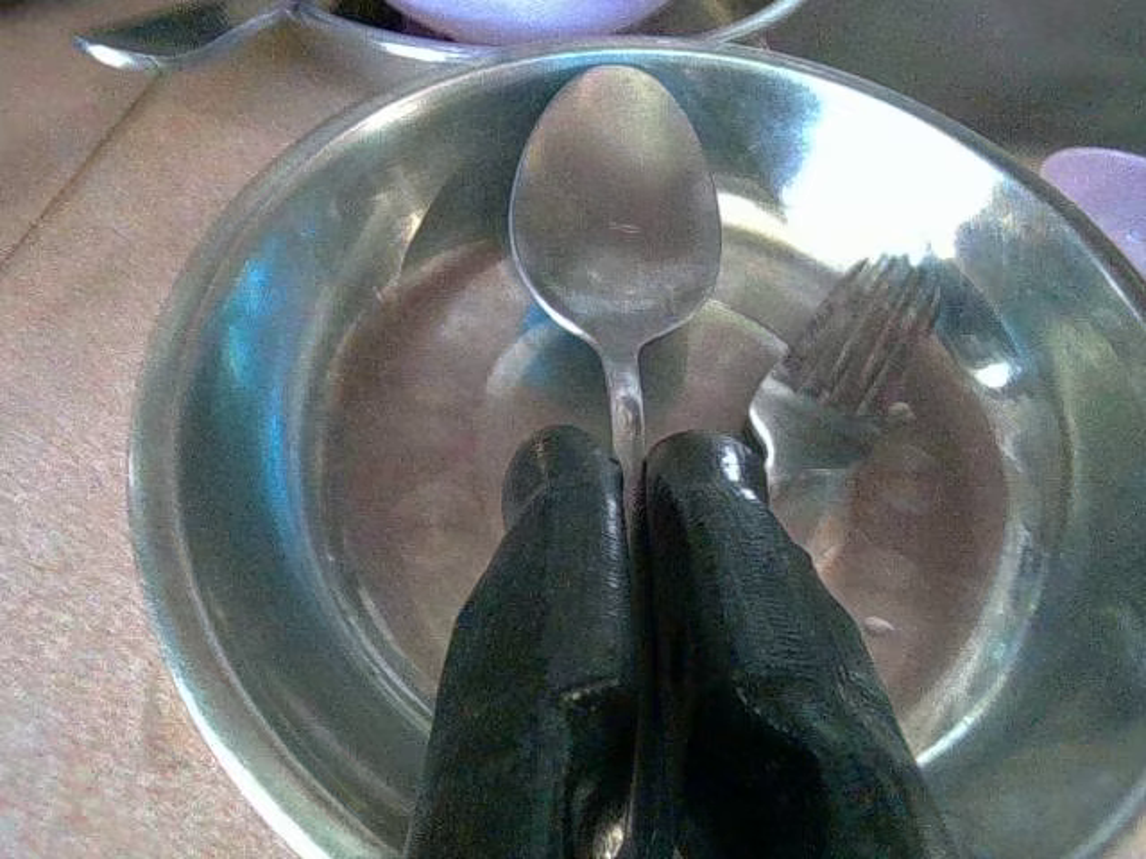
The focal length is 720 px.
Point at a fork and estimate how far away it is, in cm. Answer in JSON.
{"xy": [860, 330], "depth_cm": 15.2}
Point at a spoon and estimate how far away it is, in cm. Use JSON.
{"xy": [613, 215], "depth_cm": 13.6}
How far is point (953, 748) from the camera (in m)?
0.113
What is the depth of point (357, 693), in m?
0.107
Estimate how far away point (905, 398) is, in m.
0.148
